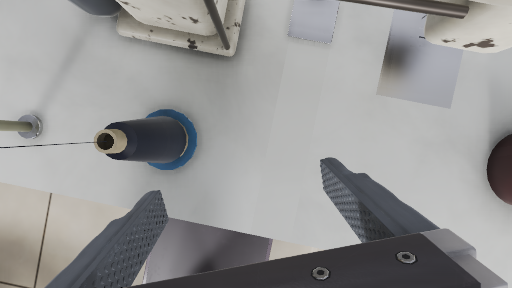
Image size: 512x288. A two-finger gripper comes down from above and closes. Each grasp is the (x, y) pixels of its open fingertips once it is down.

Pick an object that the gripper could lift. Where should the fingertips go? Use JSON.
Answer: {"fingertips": [[131, 110], [133, 171]]}

